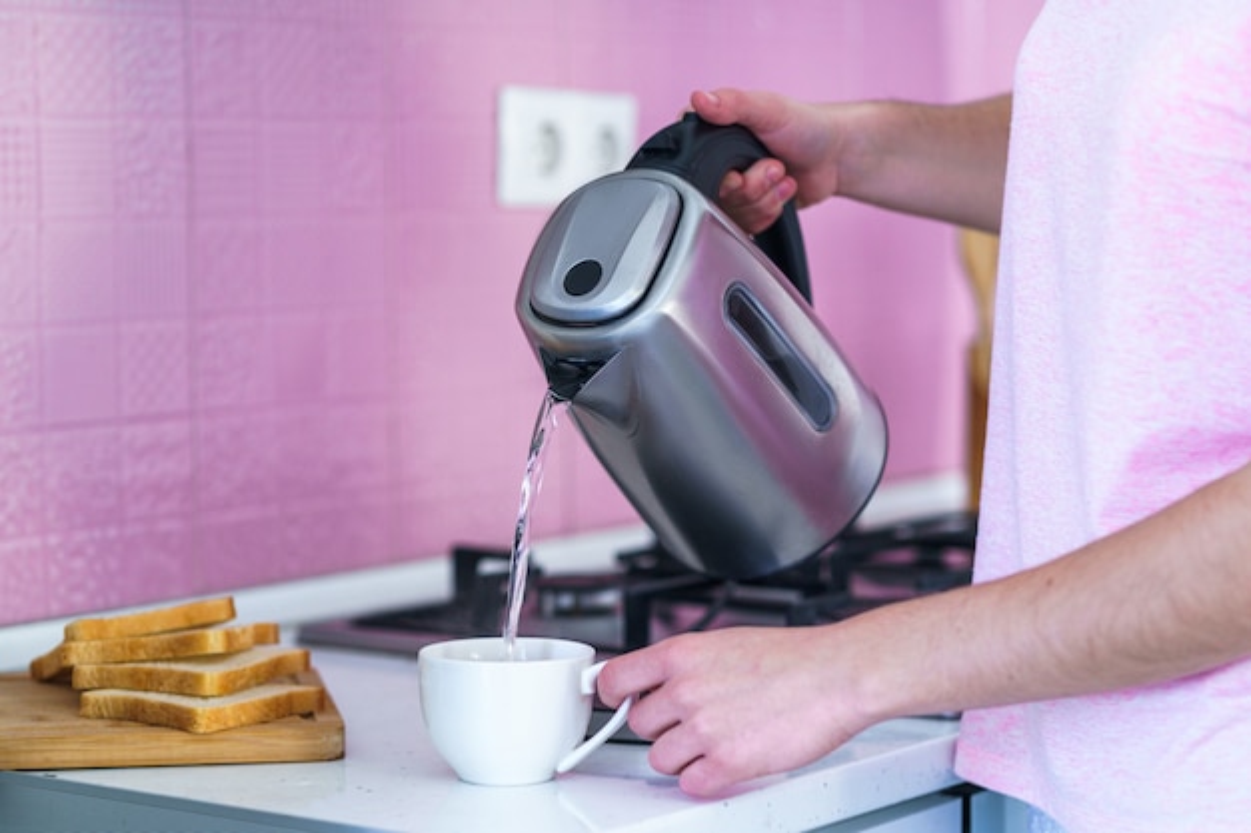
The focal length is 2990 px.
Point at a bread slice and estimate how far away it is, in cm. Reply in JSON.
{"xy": [150, 648], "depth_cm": 152.0}
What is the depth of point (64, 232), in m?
1.70
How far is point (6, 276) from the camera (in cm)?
167.0
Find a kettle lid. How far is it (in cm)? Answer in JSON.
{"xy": [602, 250], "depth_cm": 140.5}
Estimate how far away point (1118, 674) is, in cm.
130.6
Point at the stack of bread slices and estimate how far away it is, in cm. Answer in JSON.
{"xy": [180, 668], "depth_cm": 148.3}
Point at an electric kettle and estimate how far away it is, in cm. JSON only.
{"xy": [700, 362], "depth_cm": 142.0}
